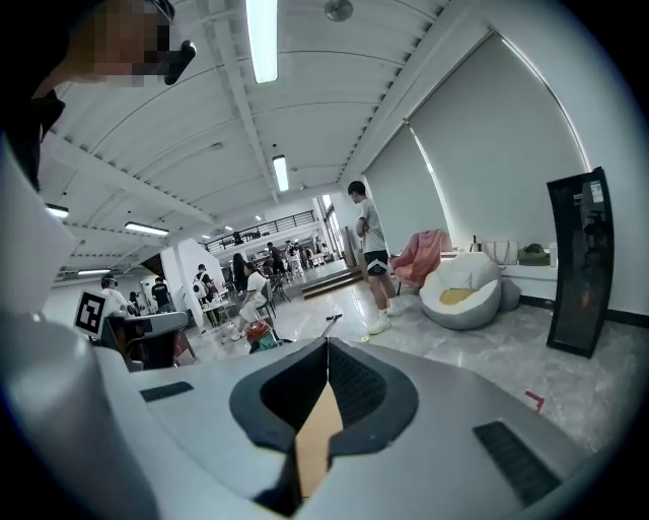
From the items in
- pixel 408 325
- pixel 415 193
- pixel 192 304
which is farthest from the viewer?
pixel 192 304

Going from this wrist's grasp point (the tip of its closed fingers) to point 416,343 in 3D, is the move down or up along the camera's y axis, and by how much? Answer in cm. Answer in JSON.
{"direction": "down", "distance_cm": 69.0}

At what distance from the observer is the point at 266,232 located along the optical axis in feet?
16.58

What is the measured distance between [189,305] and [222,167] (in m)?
4.04

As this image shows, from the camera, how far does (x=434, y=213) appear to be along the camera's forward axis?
6.425 feet

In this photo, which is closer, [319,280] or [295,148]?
[295,148]

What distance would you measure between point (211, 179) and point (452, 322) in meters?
3.97

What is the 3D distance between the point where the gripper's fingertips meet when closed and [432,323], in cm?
174.7

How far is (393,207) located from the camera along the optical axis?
2.81 metres

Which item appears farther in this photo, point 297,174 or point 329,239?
point 329,239

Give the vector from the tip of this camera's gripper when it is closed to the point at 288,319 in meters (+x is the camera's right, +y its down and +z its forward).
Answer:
(-0.708, 1.033, 2.602)

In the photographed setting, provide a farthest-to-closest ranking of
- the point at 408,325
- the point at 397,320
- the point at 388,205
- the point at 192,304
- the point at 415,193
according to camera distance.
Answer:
the point at 192,304 → the point at 388,205 → the point at 415,193 → the point at 397,320 → the point at 408,325

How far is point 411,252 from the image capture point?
2261 mm

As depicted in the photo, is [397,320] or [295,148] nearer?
[397,320]

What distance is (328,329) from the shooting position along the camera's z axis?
1.95 meters

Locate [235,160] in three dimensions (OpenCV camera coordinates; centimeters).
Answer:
(-150.6, -166.2, 203.9)

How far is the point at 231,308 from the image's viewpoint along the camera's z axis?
3.90m

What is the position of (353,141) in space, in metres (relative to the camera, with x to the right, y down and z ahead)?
(0.524, -2.355, 2.531)

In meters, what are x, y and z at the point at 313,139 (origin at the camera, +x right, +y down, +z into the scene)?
(-0.220, -2.079, 2.199)

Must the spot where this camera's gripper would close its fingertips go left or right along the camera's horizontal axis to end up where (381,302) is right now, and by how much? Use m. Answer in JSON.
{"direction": "right", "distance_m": 0.622}

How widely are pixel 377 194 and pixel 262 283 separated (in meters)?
3.04

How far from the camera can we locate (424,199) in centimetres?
204.5

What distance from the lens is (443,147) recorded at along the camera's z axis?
54.26 inches

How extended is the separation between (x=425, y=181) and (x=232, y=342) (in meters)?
4.03

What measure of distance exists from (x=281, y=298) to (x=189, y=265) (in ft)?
10.53

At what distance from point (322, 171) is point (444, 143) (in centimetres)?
272.4

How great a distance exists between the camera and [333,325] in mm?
2030
